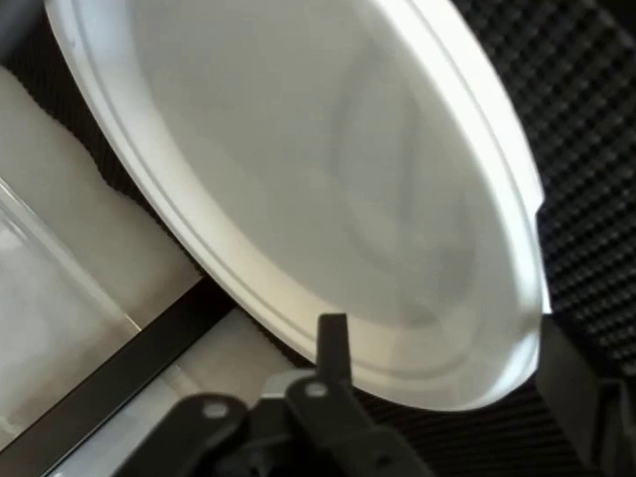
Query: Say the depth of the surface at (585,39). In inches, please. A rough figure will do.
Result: Estimated at 5 in.
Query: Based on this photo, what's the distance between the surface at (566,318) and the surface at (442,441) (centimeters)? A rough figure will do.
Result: Just about 17 cm.
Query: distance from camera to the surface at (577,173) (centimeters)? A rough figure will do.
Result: It's about 16 cm away.
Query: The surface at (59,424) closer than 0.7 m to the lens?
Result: yes
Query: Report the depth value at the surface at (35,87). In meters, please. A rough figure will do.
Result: The depth is 0.39 m.
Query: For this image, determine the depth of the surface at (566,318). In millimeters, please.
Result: 155 mm.
